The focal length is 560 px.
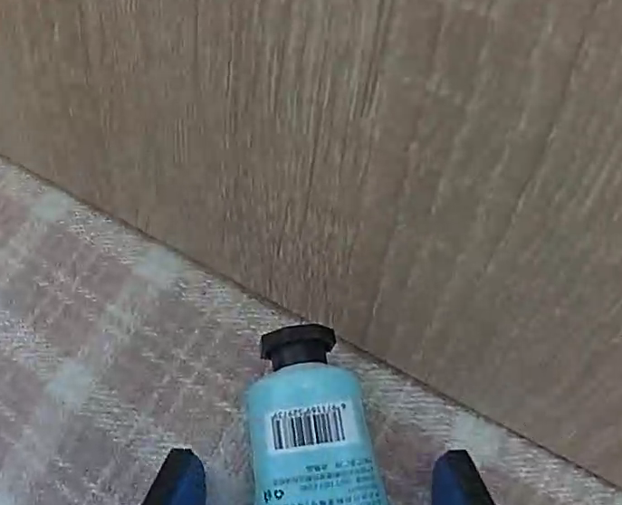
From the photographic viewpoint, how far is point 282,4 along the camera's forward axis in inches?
3.42

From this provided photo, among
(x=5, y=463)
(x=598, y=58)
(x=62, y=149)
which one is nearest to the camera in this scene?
(x=598, y=58)

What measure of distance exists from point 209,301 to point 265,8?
3.63 inches

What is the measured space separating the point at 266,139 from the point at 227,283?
0.206ft

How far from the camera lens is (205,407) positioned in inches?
5.64

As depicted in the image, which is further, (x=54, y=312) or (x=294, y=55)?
(x=54, y=312)

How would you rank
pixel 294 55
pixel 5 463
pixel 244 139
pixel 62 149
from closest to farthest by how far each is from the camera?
pixel 294 55 → pixel 244 139 → pixel 5 463 → pixel 62 149

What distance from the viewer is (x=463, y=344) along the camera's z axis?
4.58 inches

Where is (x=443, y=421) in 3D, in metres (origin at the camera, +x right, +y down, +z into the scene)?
(0.035, 0.044, 0.138)

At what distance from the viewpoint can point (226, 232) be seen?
137mm

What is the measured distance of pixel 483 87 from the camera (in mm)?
78

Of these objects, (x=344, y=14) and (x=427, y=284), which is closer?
(x=344, y=14)

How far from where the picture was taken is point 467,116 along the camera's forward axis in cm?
8.3

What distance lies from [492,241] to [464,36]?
3.7 centimetres

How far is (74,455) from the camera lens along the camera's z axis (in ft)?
0.448

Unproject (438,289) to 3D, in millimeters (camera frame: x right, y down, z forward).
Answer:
(25, 7, 110)

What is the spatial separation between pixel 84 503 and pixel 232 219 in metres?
0.085

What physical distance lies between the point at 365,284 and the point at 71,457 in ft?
0.305

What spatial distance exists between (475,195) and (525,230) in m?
0.010

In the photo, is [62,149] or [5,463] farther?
[62,149]

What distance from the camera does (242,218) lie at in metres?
0.130

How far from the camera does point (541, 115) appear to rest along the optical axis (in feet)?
0.247

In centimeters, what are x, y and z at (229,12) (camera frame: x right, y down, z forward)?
(-1.4, -4.3, 9.3)
